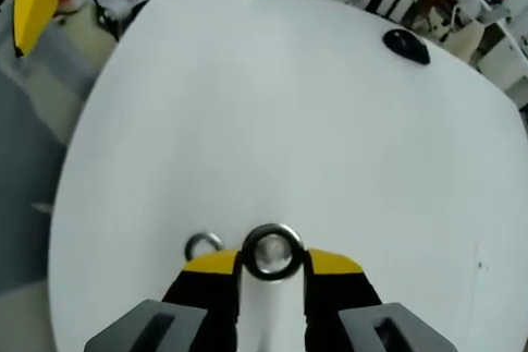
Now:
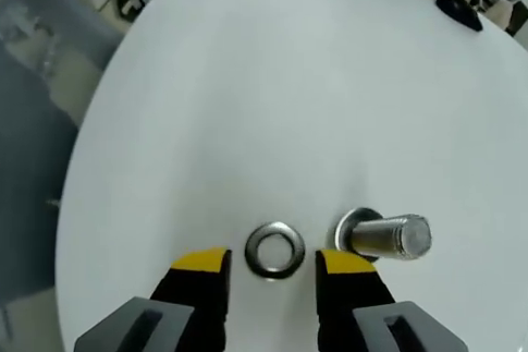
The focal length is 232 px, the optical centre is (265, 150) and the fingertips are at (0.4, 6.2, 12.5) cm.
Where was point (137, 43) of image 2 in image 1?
[119, 67]
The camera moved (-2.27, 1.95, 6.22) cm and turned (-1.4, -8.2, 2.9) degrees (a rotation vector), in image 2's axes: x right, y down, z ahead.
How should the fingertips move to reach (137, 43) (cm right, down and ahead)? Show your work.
Same point in image 1: (119, 67)
Lens distortion: too large to triangulate
Estimated depth ≈ 19.0 cm
Right of the camera ≈ -12.9 cm
Down from the camera ≈ -10.8 cm
From the fingertips = (right, down, depth) - fingertips = (-12.9, -10.8, 19.0) - (0.4, 6.2, 12.5) = (-13.3, -17.0, 6.5) cm
If I closed now, would that point be between the fingertips? no
